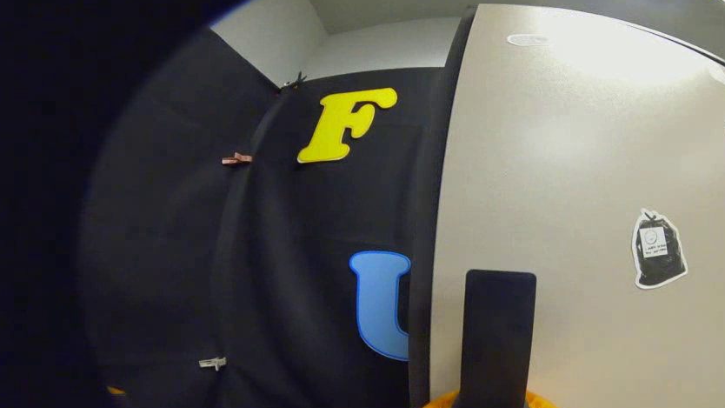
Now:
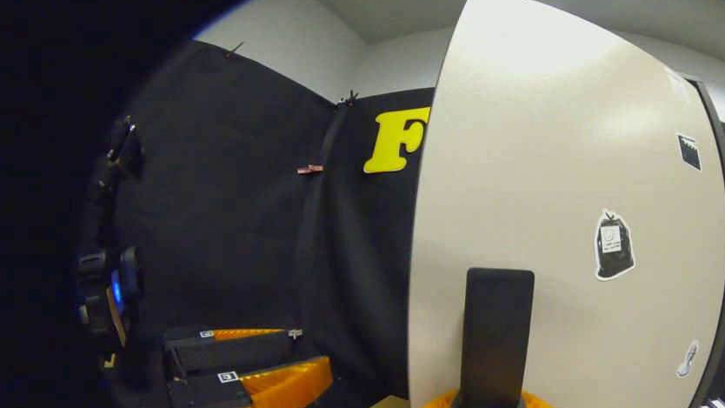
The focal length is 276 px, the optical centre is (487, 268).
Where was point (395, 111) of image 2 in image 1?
[345, 93]
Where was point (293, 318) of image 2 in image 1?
[214, 343]
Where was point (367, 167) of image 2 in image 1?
[302, 156]
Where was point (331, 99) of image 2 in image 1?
[277, 82]
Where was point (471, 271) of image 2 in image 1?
moved
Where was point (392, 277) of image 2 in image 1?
[325, 293]
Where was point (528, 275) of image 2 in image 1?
moved
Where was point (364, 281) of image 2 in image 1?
[291, 298]
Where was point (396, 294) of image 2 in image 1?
[331, 315]
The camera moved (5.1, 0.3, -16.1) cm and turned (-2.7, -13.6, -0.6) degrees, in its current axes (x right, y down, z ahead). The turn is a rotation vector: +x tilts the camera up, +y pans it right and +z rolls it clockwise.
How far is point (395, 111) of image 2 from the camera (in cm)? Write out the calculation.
Same point in image 1: (345, 93)
Lens distortion: too large to triangulate
Depth ≈ 82.0 cm
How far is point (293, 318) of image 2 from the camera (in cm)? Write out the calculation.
Same point in image 1: (214, 343)
Lens distortion: too large to triangulate
Depth ≈ 80.8 cm
